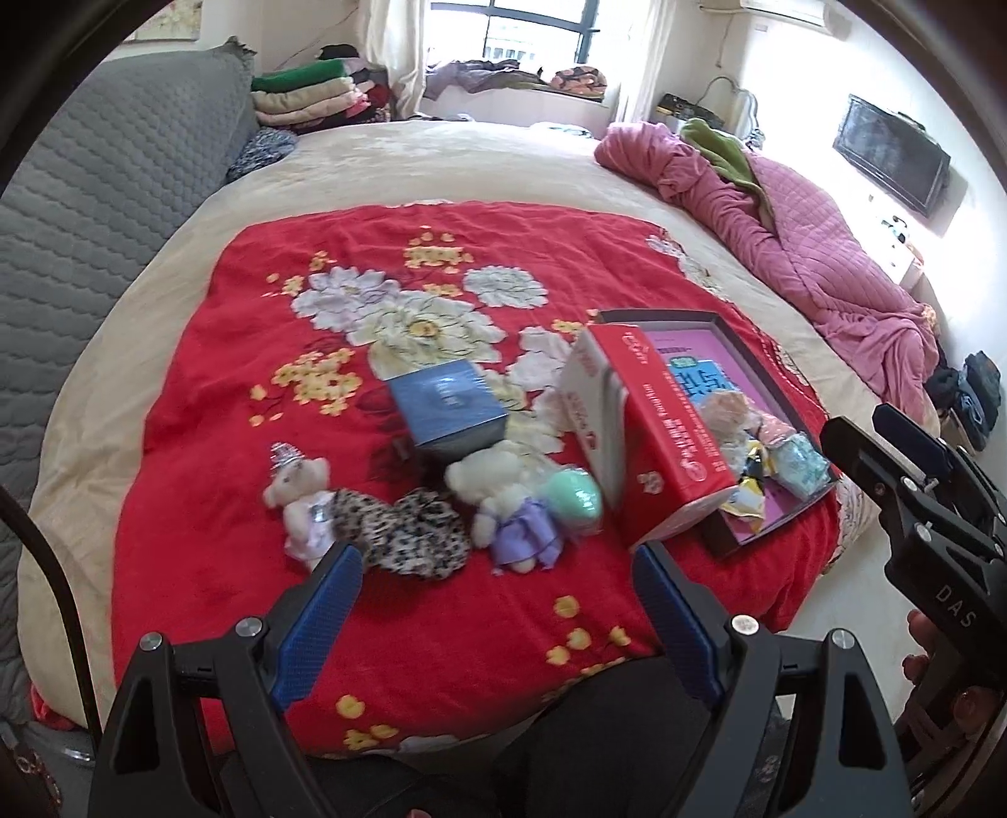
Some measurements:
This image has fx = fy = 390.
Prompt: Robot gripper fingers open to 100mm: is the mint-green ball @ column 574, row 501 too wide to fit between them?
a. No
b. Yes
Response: a

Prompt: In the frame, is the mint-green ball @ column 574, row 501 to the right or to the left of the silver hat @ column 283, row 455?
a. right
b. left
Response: a

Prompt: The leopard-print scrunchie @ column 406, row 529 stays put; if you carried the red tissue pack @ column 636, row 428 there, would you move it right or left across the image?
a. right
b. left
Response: b

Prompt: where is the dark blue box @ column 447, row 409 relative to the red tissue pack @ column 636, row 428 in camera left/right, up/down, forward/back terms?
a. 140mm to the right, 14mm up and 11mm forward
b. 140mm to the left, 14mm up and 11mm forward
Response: b

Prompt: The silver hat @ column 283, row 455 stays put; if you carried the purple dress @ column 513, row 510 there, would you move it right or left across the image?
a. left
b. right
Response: a

